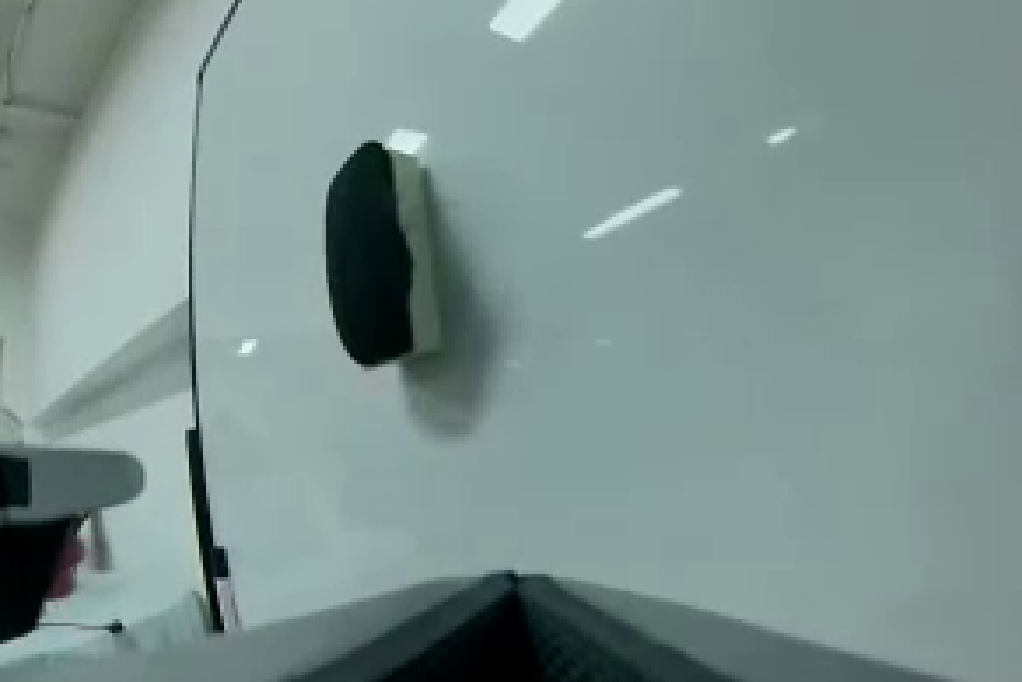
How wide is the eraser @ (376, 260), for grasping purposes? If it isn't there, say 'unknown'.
5.3 centimeters
